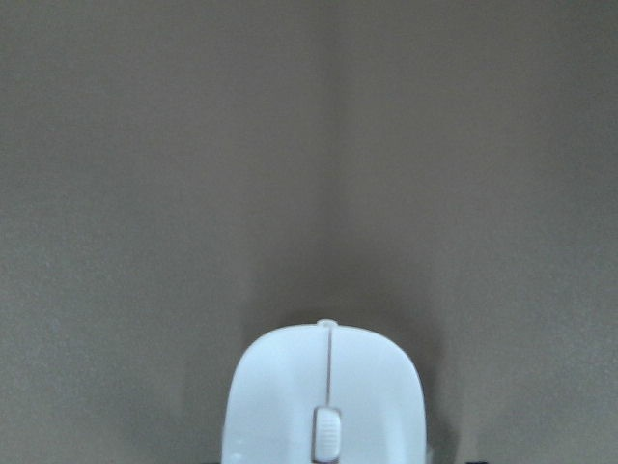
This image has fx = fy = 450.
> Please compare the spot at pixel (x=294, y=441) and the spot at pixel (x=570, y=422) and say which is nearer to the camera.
the spot at pixel (x=294, y=441)
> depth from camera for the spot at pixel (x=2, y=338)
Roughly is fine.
15 centimeters
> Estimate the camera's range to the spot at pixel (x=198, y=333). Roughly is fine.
15 centimeters
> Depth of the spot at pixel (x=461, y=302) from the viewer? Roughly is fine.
15 centimeters
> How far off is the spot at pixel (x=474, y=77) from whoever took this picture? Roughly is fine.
13 centimeters
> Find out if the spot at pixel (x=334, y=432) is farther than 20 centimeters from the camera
nope
